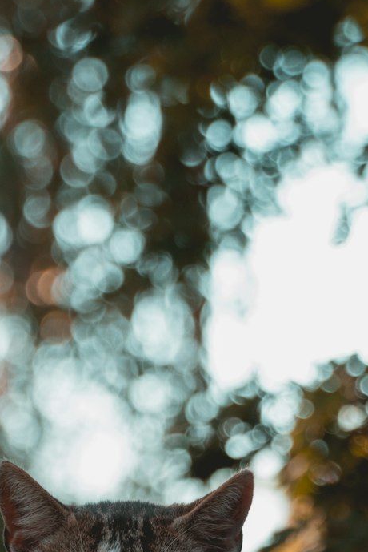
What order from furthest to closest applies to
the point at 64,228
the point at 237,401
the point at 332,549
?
the point at 64,228, the point at 237,401, the point at 332,549

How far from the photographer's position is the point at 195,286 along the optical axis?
4.75 metres

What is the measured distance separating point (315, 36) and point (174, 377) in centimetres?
191

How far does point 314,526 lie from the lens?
10.6 feet

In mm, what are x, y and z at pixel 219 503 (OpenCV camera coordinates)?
(67, 428, 2230)

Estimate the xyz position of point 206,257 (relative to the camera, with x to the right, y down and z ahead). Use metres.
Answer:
(0.09, -0.07, 4.45)

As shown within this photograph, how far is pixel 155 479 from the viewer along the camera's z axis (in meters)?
4.66

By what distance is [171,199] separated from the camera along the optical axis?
437 centimetres

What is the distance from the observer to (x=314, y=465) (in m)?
3.23

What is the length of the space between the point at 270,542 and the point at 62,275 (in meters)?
3.28

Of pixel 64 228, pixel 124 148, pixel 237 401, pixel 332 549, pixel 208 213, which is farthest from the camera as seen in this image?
pixel 64 228

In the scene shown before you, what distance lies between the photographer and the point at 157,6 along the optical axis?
394cm

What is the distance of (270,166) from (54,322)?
9.92ft

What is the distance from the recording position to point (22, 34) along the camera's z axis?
210 inches

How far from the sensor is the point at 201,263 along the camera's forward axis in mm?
4496

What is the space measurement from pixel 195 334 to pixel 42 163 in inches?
80.3

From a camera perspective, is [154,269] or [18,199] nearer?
[154,269]

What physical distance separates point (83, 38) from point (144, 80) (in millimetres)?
593

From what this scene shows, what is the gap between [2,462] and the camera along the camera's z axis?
7.35ft

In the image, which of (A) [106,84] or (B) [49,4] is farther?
(B) [49,4]

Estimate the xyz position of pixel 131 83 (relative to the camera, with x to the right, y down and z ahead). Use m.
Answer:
(-0.21, -0.78, 4.74)

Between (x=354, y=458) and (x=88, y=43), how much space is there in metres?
1.75
